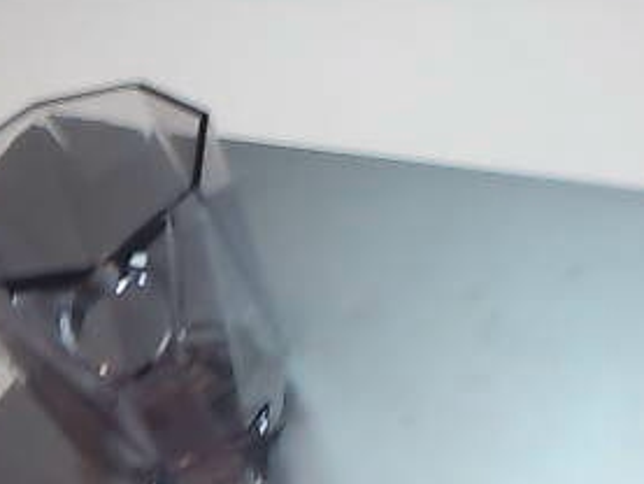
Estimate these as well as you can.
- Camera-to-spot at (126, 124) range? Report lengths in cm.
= 29.8
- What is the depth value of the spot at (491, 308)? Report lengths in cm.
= 34.4
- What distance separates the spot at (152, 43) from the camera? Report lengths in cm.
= 56.6
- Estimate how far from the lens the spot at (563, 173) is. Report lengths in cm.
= 41.3
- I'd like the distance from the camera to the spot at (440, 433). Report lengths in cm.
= 31.4
